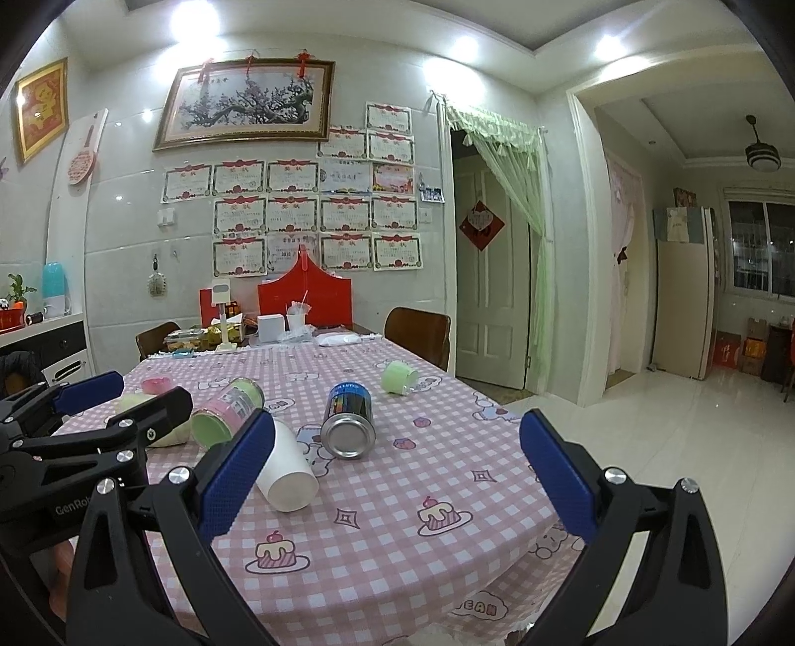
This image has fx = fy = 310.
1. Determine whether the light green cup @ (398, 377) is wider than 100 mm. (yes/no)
no
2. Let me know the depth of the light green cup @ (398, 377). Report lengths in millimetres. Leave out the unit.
531
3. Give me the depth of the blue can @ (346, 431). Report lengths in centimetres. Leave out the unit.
33.3
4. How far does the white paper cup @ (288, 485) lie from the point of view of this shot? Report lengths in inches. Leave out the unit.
9.4
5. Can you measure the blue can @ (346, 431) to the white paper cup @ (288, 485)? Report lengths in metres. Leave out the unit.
0.105
